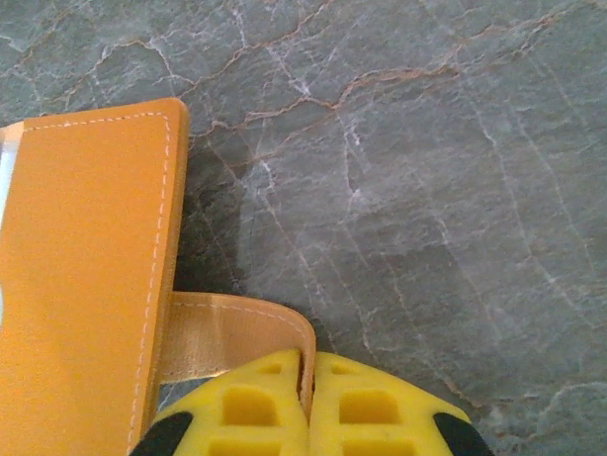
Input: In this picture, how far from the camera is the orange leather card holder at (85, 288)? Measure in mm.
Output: 85 millimeters
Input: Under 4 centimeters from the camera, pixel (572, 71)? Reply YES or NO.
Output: NO
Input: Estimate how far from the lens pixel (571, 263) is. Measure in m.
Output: 0.084 meters
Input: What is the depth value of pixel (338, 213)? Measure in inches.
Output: 3.8 inches
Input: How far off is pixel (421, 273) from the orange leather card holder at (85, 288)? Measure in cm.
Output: 7.6 centimeters
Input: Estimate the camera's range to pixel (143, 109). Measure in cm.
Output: 8.6 centimeters
